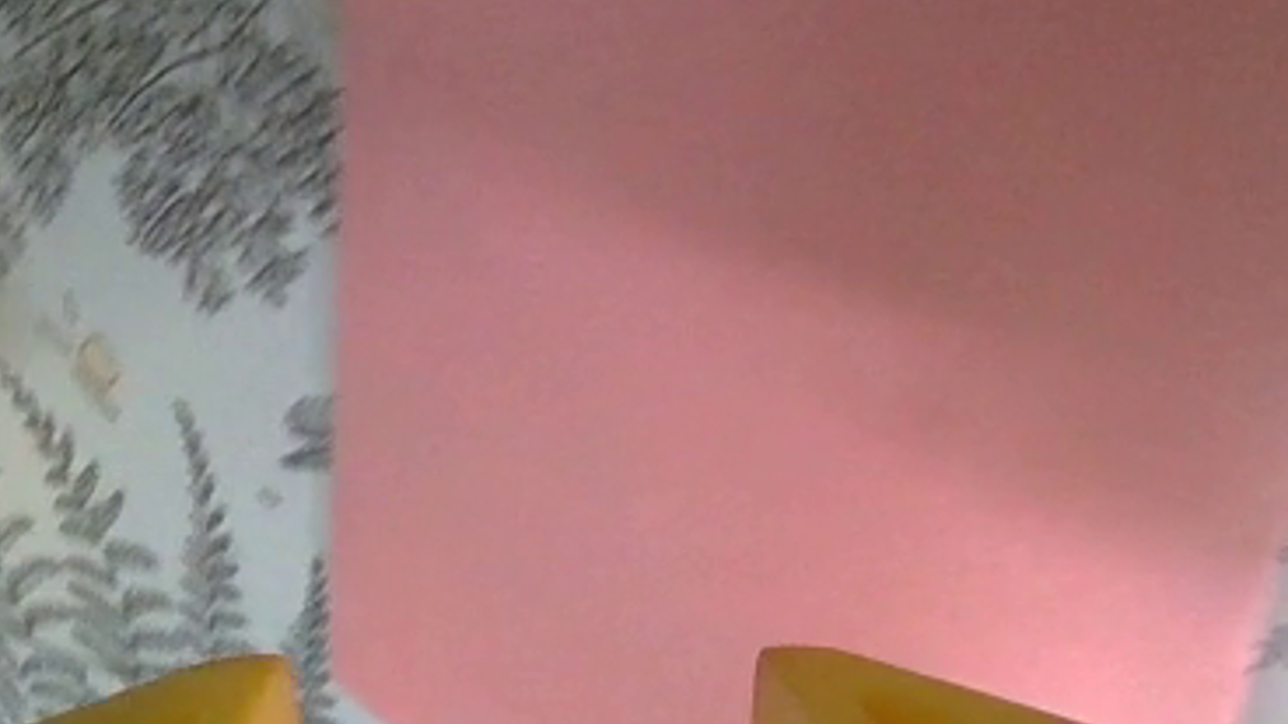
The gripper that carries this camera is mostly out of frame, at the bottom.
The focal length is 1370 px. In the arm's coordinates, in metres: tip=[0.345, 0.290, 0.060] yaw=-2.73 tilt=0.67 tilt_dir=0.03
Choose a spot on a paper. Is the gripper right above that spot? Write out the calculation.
Paper: pixel (890, 61)
Spot straight below the gripper: (807, 488)
Offset right in the picture: about 0.007 m
Offset up in the picture: about 0.041 m
Picture right, in the arm's axes = (cos(yaw), sin(yaw)) = (cos(-2.73), sin(-2.73)) = (-0.916, -0.400)
Picture up, in the arm's axes = (-sin(yaw), cos(yaw)) = (0.400, -0.916)
Move = offset right * picture right + offset up * picture up = 0.007 * (-0.916, -0.400) + 0.041 * (0.400, -0.916) = (0.010, -0.040) m
New position = tip + move = (0.345, 0.290) + (0.010, -0.040) = (0.355, 0.250) m
Distance to move = sqrt(0.010^2 + (-0.040)^2) = 0.041 m
Lined up (within 0.02 m)? 0.041 >= 0.02, so no
